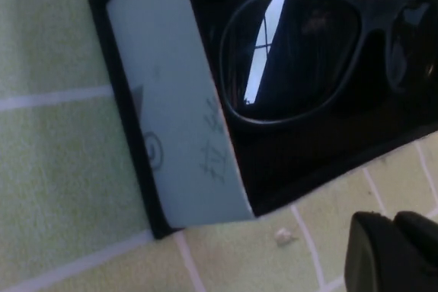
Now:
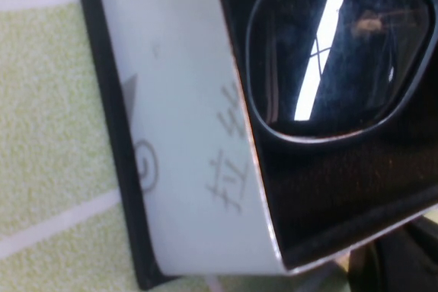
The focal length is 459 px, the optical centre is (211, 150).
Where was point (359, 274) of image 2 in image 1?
on the gripper
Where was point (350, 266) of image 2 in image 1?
on the gripper
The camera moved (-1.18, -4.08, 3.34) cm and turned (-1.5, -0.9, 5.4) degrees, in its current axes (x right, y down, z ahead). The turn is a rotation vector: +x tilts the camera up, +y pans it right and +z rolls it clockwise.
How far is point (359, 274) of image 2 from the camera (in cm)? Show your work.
Match in image 1: it moves with the camera, so can't triangulate
Depth ~ 10.4 cm
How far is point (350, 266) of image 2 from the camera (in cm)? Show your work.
Match in image 1: it moves with the camera, so can't triangulate
Depth ~ 11.4 cm
